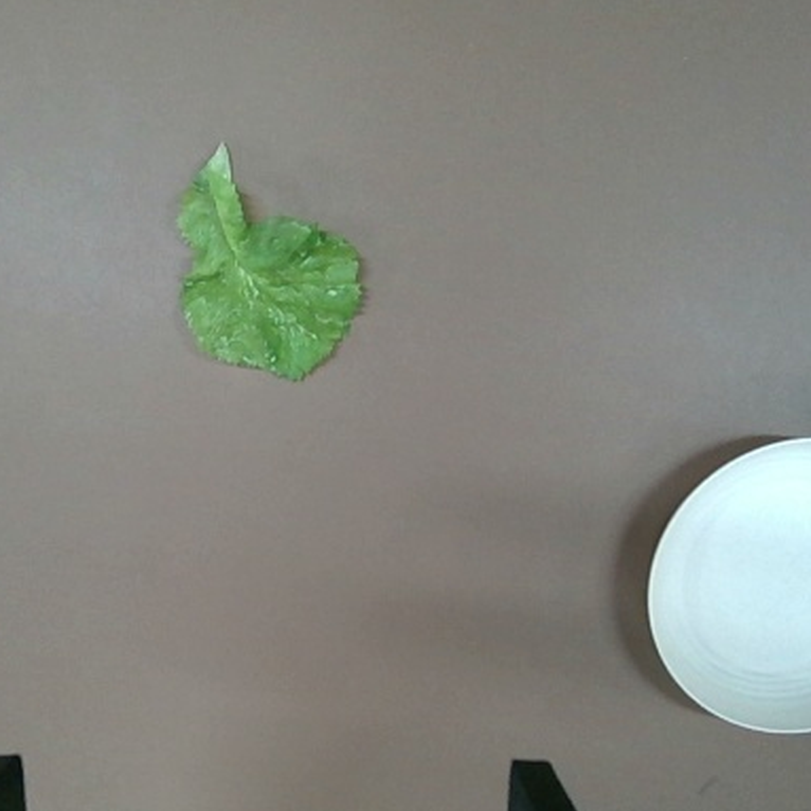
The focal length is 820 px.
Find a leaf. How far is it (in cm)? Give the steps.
Pixel: (272, 295)
Endpoints: (178, 219), (336, 344)
Apparent span = sqrt((336 - 178)^2 + (344 - 219)^2) = 201 px
True span: about 14.6 cm
Distance = focal length * true span / apparent span = 820 * 14.6 / 201 = 59.6 cm
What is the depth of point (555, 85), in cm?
57.4
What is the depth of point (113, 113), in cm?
58.6
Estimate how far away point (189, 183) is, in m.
0.592
